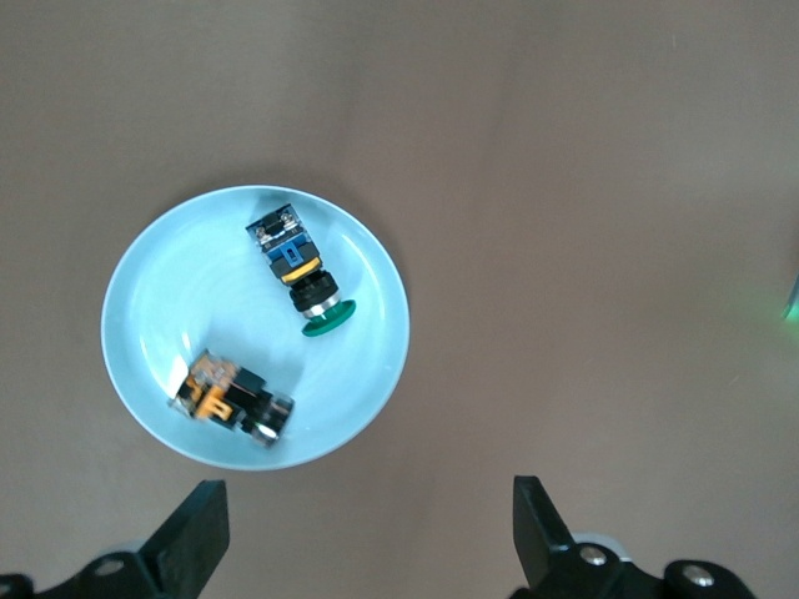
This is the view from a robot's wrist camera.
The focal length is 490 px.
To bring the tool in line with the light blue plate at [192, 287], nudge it left.
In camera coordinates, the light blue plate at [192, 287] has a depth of 30.1 centimeters.
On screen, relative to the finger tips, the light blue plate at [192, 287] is higher.
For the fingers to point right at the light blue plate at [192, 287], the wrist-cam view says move up.
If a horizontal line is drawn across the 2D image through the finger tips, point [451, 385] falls above it.
